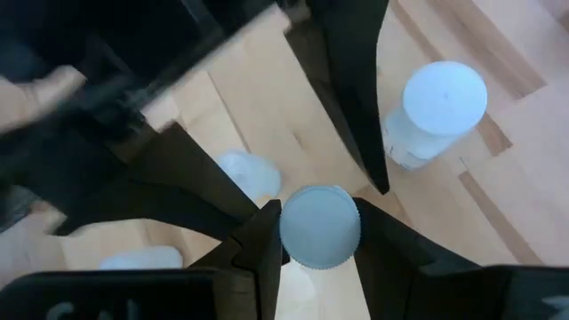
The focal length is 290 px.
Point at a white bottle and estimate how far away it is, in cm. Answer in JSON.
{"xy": [441, 110], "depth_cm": 14.0}
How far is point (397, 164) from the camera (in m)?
0.220
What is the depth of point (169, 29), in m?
0.072
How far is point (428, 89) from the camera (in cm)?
14.4
